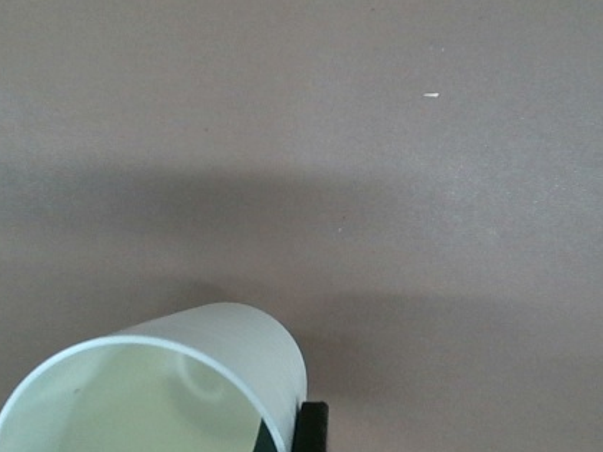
Input: Tell me the distance from the viewpoint to point [369, 33]. (in centimeters)
Output: 24.7 cm.
Input: Point [345, 358] is less than 10 cm from camera, true?
Output: Nope.
Input: Give the depth of point [135, 228] relative to the camera. (in centimeters)
Output: 26.3 cm.
Input: Along the viewing direction, how far away is point [577, 125] in centimeters?
Output: 24.0 cm.
Input: what is distance between point [345, 358] and point [577, 125]
(in centimeters)
Output: 14.8 cm.
Input: how far away is point [336, 416] from the camera in this shot
(in centimeters)
Output: 25.9 cm.
Input: Report the depth value at point [323, 314]. (in centimeters)
Output: 25.6 cm.
Input: Find the distance between point [521, 154] and the camera. (in centimeters)
Output: 24.3 cm.
